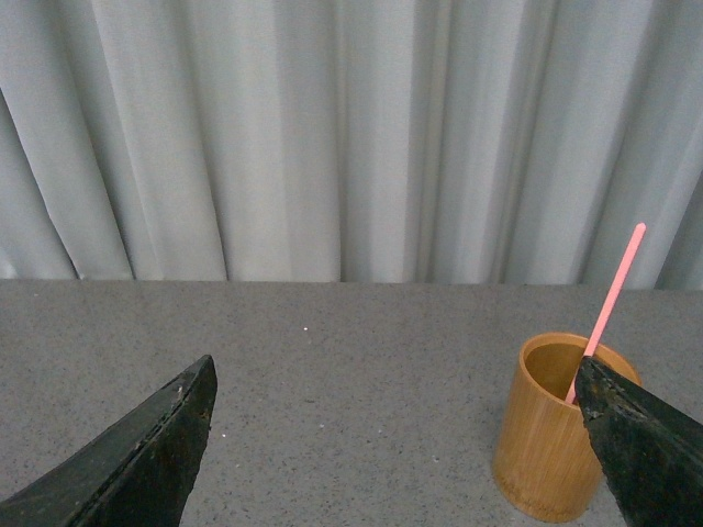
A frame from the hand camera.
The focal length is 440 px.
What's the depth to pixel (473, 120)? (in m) 0.553 m
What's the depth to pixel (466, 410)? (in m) 0.441 m
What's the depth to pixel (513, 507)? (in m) 0.356 m
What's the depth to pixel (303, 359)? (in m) 0.505 m
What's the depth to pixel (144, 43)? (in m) 0.479 m
